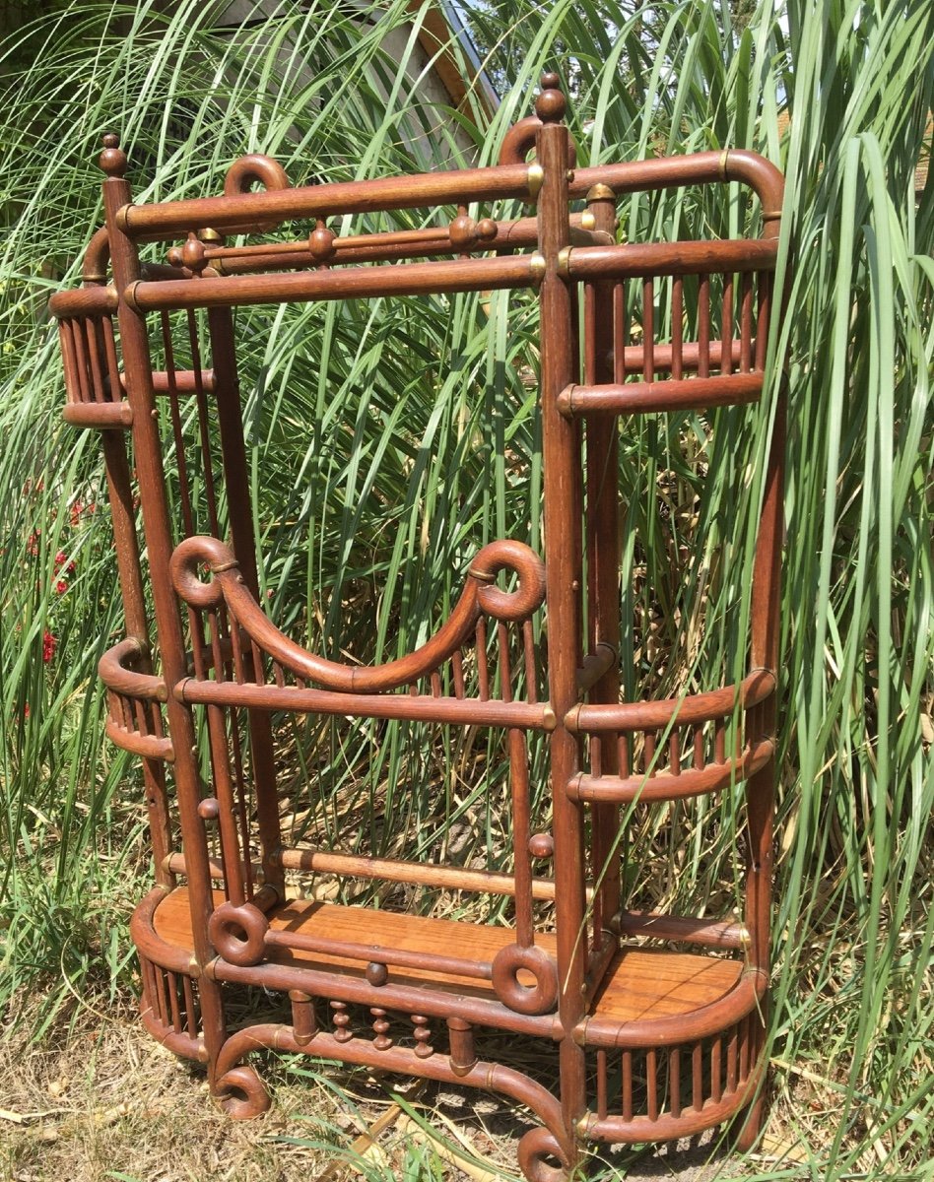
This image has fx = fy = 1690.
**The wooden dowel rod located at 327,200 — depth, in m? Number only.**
1.73

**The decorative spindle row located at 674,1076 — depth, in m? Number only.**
1.81

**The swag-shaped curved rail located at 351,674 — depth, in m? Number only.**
1.81

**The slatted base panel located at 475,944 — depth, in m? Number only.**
1.98

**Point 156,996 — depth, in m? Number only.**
2.06

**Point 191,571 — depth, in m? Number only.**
1.88

